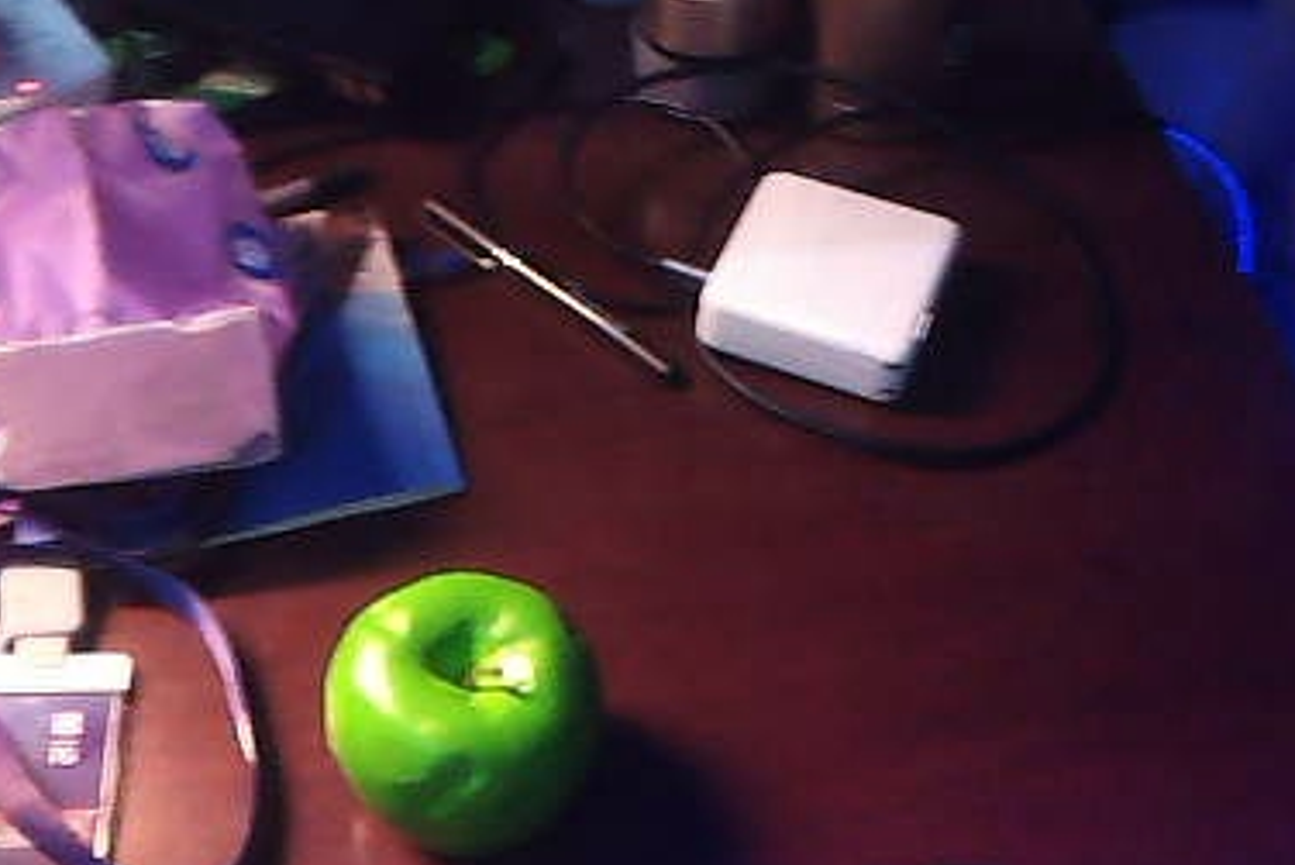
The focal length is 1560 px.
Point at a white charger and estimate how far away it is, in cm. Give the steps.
Pixel: (824, 284)
Edges: (725, 249), (931, 316)
Size in the image = √((931 - 725)² + (316 - 249)²) = 217 px
Real size ≈ 8.0 cm
Depth = focal length · real size / size in the image = 1560 · 8.0 / 217 = 57.5 cm
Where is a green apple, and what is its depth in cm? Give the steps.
Pixel: (463, 708)
Edges: (365, 606), (564, 806)
Size in the image = √((564 - 365)² + (806 - 606)²) = 282 px
Real size ≈ 8.1 cm
Depth = focal length · real size / size in the image = 1560 · 8.1 / 282 = 44.8 cm
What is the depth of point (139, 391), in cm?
51.0
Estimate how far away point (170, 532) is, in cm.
54.5
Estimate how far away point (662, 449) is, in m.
0.575
